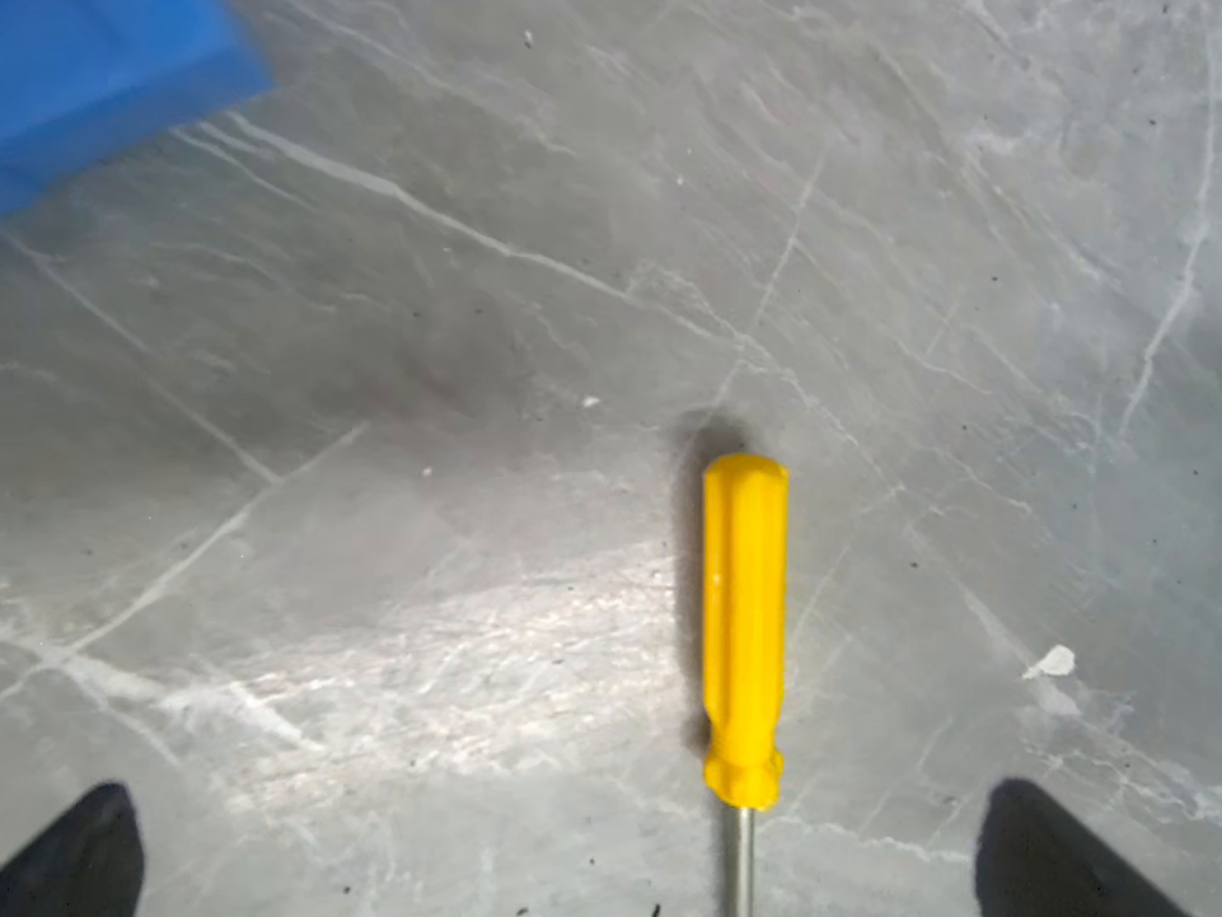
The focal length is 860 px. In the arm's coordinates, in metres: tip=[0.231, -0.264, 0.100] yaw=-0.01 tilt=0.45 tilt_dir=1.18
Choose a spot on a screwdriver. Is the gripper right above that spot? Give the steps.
Screwdriver: pixel (744, 628)
Going straight down, the gripper lands at: (490, 586)
Error right in the picture ≈ 0.050 m
Error up in the picture ≈ -0.005 m
Picture right, in the arm's axes = (cos(yaw), sin(yaw)) = (cos(-0.01), sin(-0.01)) = (1.000, -0.010)
Picture up, in the arm's axes = (-sin(yaw), cos(yaw)) = (0.010, 1.000)
Move = error right × picture right + error up × picture up = 0.050 × (1.000, -0.010) + (-0.005) × (0.010, 1.000) = (0.050, -0.005) m
New position = tip + move = (0.231, -0.264) + (0.050, -0.005) = (0.281, -0.269) m
Length of the move = √(0.050² + (-0.005)²) = 0.050 m
Lined up (within 0.02 m)? 0.050 ≥ 0.02, so no
